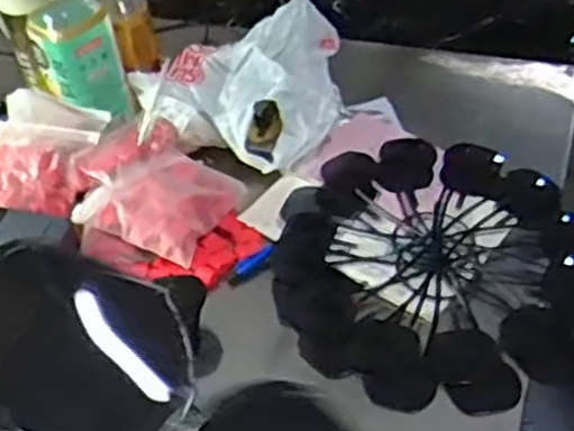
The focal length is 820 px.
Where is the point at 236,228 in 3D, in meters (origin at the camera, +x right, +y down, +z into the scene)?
(-0.054, 0.014, 0.880)

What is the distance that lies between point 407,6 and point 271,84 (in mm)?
599

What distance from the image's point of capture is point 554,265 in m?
0.815

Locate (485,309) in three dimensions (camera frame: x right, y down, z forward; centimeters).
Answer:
(18.9, 8.9, 78.0)

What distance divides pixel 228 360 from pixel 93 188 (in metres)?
0.325

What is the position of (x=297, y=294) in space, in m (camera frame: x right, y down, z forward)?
(0.011, 0.082, 0.853)

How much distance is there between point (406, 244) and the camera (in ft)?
2.708

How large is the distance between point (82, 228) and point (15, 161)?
11.7 cm

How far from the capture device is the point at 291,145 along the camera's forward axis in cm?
92.7

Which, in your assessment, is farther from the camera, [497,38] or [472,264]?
[497,38]

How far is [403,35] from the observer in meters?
1.343

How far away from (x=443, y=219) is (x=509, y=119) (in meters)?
0.333

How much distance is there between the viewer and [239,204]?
0.911 meters

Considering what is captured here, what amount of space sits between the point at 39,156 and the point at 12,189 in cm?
4.5

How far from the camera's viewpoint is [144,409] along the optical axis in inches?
29.38

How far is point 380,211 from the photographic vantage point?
2.830 feet

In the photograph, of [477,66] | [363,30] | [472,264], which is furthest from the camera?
[363,30]

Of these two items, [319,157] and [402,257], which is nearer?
[402,257]

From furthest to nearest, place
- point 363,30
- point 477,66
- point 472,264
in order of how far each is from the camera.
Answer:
point 363,30 > point 477,66 > point 472,264

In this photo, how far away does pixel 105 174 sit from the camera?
0.879m

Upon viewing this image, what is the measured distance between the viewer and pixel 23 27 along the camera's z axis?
3.095ft

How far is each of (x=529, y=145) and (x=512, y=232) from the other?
330mm
